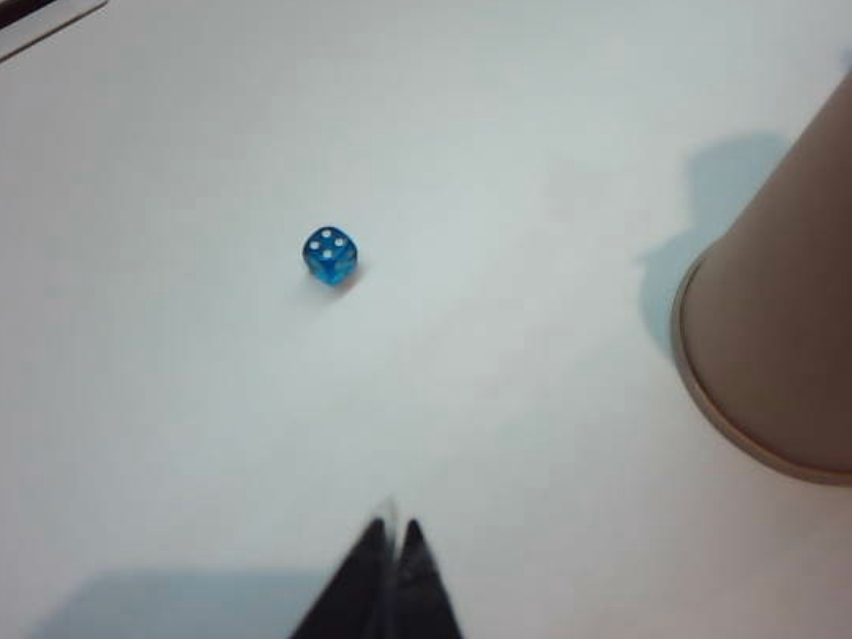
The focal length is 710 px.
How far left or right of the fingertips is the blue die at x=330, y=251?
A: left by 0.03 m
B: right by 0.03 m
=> A
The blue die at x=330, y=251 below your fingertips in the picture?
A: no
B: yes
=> A
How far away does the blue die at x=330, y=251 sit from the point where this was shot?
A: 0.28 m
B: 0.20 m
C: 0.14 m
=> B
